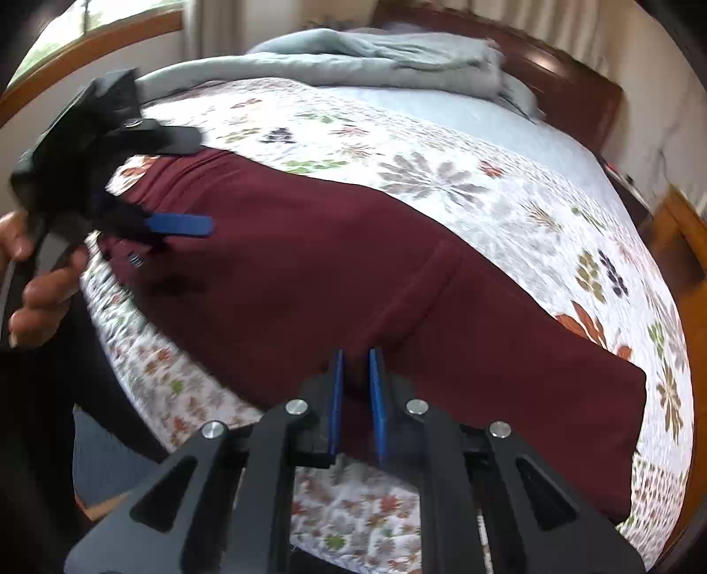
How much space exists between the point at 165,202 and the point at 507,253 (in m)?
0.345

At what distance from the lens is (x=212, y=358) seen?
14.9cm

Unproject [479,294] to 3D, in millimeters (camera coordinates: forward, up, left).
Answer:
(176, -3, -85)

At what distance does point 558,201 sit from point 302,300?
45.7cm

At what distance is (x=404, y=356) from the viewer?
0.498ft

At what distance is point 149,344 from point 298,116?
485 mm

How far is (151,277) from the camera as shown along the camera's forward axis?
167mm

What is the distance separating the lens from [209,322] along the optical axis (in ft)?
0.513

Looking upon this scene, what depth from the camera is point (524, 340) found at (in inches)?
6.26

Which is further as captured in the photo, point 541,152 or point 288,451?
point 541,152

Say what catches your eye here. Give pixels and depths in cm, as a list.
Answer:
- pants (309, 265): 17.7 cm

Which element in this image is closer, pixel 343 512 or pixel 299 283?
pixel 343 512

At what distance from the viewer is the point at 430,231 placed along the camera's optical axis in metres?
0.204

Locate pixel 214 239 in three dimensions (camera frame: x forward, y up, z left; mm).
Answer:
(184, 38, 107)

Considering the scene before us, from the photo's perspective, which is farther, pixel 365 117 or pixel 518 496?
pixel 365 117

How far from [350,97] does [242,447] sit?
0.785 meters

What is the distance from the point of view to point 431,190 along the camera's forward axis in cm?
30.7

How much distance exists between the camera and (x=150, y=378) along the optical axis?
0.471ft
